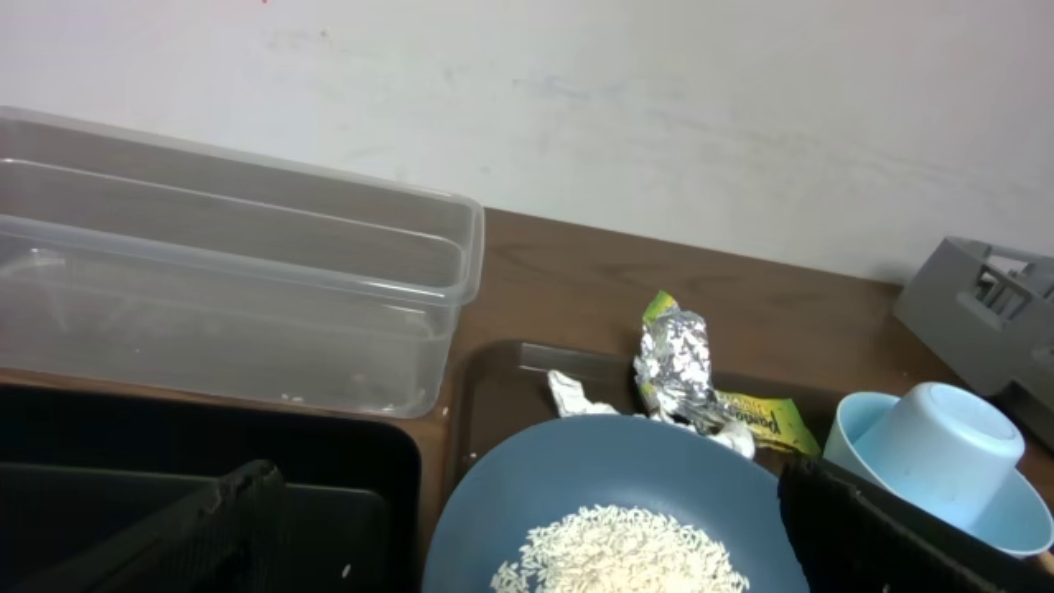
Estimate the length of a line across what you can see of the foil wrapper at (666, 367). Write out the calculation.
Physical size: about 5.5 cm
Opposite edges: (636, 378), (709, 354)
Apparent size = sqrt((709 - 636)^2 + (378 - 354)^2) = 77 px
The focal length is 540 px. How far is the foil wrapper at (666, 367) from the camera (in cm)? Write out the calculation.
Distance = focal length * physical size / apparent size = 540 * 5.5 / 77 = 38.6 cm
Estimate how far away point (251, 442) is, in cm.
25.1
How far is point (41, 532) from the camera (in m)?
0.22
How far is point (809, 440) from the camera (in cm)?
37.7
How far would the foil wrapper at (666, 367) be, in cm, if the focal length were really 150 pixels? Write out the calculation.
Distance = focal length * physical size / apparent size = 150 * 5.5 / 77 = 10.7 cm
